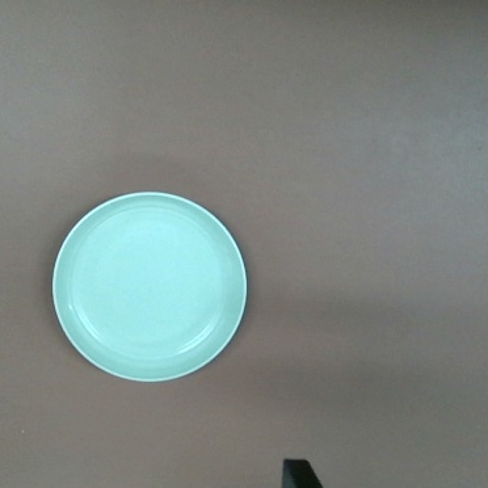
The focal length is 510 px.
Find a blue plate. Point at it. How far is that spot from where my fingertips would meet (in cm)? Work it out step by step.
Where the fingertips would meet: at (137, 470), depth ≈ 16.4 cm
Blue plate: at (148, 286), depth ≈ 53.9 cm
Ahead = object depth − fingertip depth = 53.9 − 16.4 = 37.5 cm
Right of the fingertips ≈ -1.3 cm
Down from the fingertips ≈ -5.9 cm
Total distance = √(ahead² + right² + down²) = √(37.5² + (-1.3)² + (-5.9)²) = 38.0 cm
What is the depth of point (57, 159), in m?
0.516
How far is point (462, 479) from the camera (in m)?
0.594
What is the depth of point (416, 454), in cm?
58.7
